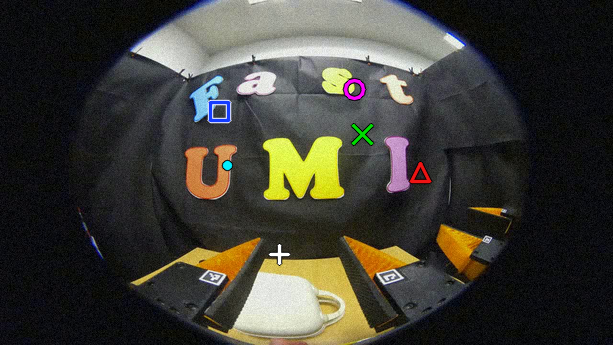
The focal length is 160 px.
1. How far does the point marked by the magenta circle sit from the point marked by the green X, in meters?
0.326 metres
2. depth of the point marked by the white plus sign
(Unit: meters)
0.601 metres
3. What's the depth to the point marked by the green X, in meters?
0.650 metres
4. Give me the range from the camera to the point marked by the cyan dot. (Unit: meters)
0.615 metres
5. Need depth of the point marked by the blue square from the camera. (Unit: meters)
0.644 metres
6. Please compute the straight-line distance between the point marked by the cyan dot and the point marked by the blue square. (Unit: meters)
0.345 metres
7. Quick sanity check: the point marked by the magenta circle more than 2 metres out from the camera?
no
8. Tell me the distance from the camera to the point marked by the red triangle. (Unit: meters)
0.638 metres
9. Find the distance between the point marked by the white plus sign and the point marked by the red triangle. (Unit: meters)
0.842 metres
